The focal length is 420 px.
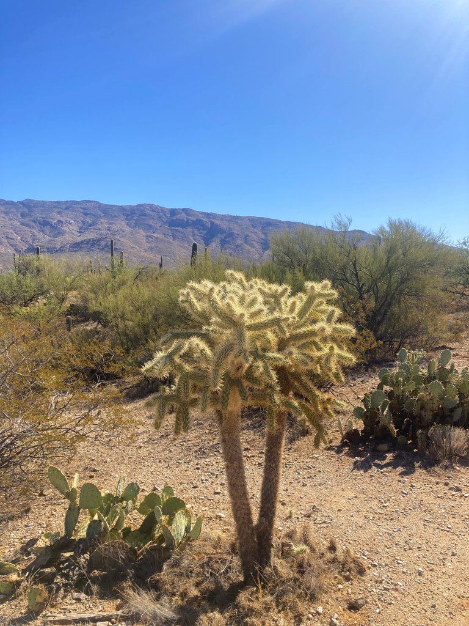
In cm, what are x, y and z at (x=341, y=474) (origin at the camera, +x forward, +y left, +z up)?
(501, -127, -193)

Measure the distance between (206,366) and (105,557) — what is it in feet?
6.09

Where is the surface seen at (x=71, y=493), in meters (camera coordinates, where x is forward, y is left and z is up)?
(3.64, 1.42, -1.56)

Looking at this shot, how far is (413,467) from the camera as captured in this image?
4.99m

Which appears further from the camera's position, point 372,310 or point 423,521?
point 372,310

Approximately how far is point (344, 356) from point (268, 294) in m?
0.76

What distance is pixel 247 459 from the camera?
553cm

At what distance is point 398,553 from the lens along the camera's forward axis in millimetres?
3443

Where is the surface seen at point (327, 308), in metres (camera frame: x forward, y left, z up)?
(3.48, -0.77, 0.04)

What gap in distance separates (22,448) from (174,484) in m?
1.73

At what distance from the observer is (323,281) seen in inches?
147

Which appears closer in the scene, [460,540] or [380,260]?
[460,540]

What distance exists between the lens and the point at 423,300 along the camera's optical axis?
11.4m

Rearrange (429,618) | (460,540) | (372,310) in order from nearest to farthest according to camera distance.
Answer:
(429,618) < (460,540) < (372,310)

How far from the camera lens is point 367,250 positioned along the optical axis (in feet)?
39.3

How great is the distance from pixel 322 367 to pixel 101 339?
9.64 metres

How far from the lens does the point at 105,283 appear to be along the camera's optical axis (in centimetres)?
1614

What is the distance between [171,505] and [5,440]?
210 centimetres

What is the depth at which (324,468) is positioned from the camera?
17.0 ft

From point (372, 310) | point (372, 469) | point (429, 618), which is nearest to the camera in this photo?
point (429, 618)

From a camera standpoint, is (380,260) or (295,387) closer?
(295,387)

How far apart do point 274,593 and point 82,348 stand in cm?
600

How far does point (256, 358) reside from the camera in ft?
8.84
